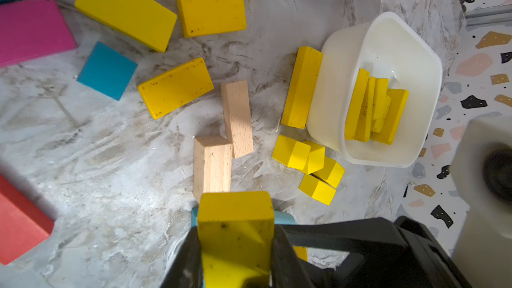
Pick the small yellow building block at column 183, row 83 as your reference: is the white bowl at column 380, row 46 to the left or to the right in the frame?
right

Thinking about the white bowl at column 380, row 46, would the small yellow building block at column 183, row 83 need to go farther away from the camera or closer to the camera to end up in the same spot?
farther

